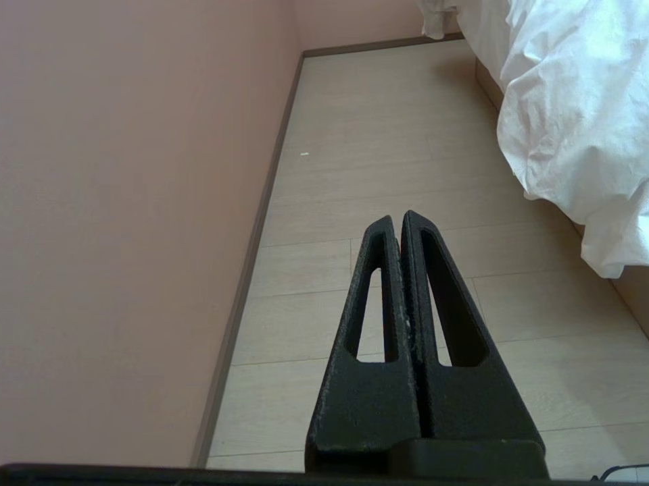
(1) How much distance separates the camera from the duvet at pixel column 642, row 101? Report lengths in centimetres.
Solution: about 44.2 cm
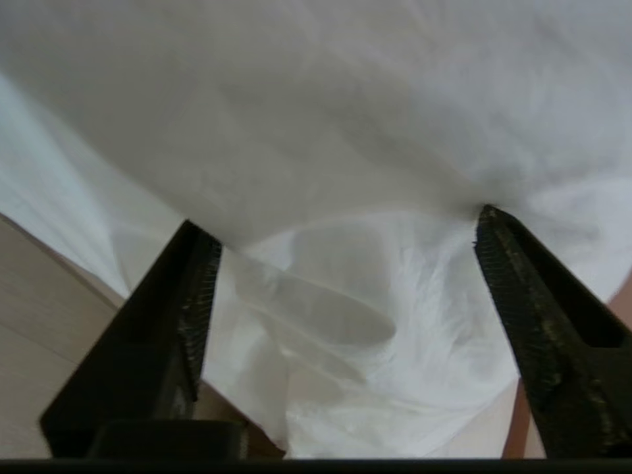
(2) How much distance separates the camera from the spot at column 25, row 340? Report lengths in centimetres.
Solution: about 66.7 cm
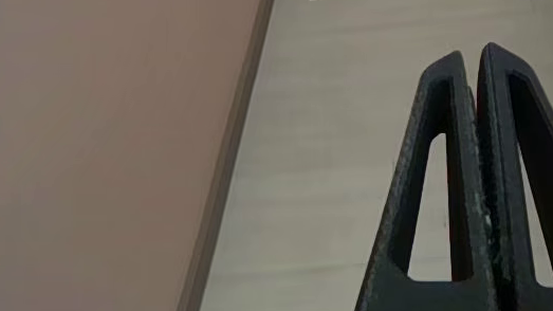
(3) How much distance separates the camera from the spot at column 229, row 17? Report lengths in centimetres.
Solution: about 124.3 cm
